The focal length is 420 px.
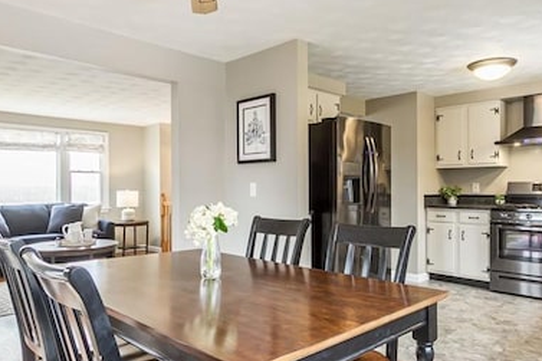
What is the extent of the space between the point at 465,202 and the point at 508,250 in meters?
1.02

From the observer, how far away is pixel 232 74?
12.9 feet

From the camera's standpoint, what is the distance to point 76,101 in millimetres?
5839

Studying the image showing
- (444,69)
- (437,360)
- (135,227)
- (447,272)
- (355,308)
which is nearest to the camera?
(355,308)

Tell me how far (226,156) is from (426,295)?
2.81 meters

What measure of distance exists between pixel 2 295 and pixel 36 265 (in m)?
4.29

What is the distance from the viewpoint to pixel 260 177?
3.68 m

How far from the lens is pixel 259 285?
1.63 metres

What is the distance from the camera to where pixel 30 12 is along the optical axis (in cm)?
283

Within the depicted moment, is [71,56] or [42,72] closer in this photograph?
[71,56]

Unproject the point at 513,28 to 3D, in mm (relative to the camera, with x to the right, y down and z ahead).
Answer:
(1809, -1131, 3059)

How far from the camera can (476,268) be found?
4.72m

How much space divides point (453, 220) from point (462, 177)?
73 cm

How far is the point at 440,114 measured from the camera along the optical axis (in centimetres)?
535

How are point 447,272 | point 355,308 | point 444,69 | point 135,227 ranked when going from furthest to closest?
point 135,227 → point 447,272 → point 444,69 → point 355,308

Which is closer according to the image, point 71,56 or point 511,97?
point 71,56

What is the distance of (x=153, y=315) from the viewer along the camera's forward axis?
1.22 m

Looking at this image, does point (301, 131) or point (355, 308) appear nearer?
point (355, 308)

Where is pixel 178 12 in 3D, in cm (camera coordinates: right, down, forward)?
(-62, -114, 287)

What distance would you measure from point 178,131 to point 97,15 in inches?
43.5

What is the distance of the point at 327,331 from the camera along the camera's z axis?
108 cm

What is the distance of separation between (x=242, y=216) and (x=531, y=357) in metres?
2.46

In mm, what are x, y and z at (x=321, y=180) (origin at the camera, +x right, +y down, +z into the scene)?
(432, 1, 3526)
